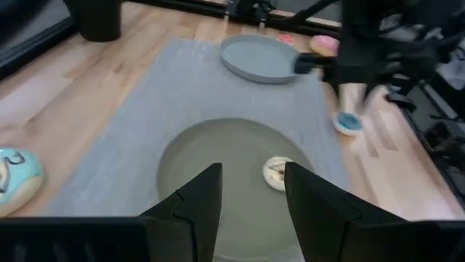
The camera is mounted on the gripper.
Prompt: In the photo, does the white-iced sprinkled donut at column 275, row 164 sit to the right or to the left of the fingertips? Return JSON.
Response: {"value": "right"}

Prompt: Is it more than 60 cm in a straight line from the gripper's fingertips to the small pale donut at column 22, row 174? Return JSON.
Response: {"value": false}

